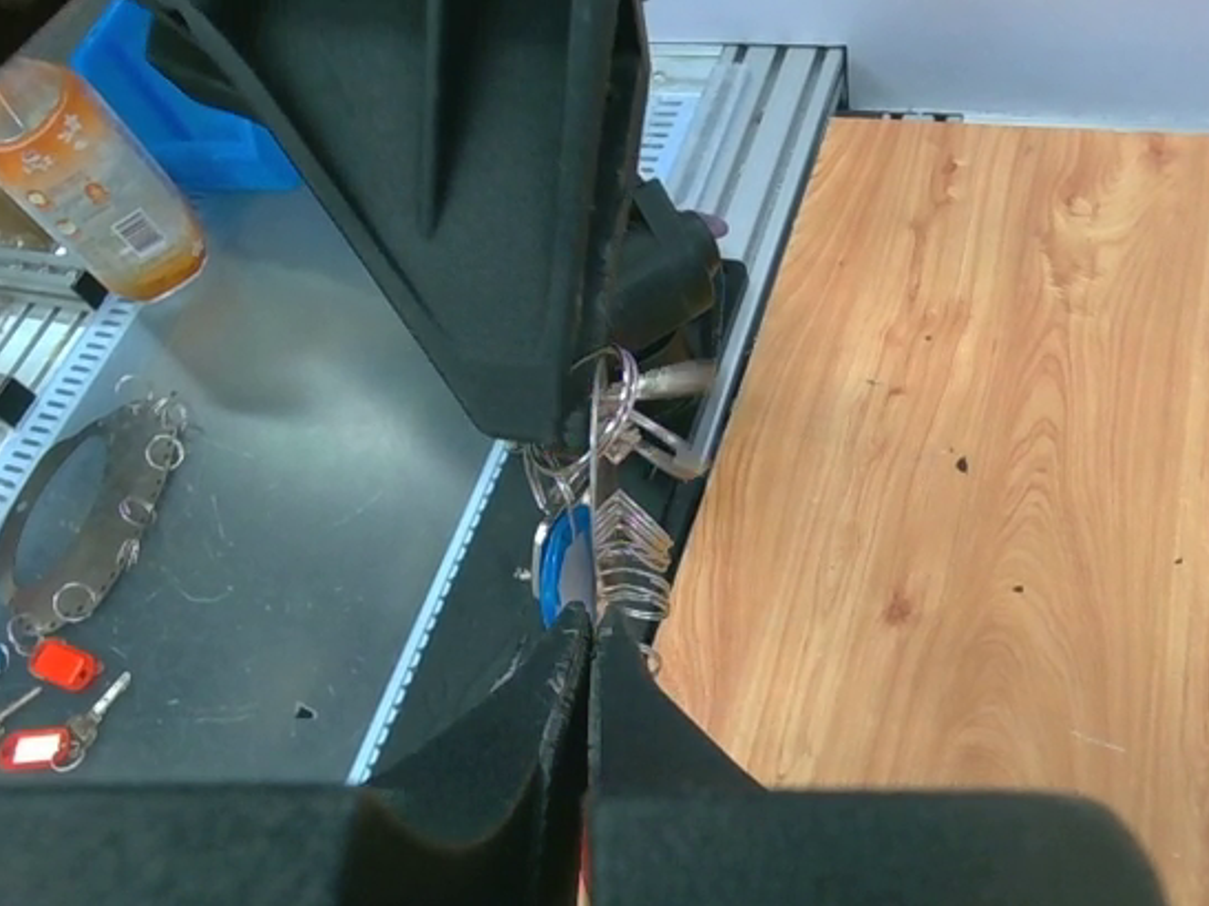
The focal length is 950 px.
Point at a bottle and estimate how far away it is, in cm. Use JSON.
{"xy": [65, 155], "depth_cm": 60.0}
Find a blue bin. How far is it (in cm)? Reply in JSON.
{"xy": [215, 149], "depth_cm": 70.4}
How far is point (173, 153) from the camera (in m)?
0.725
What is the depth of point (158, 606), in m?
0.574
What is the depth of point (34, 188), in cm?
60.8
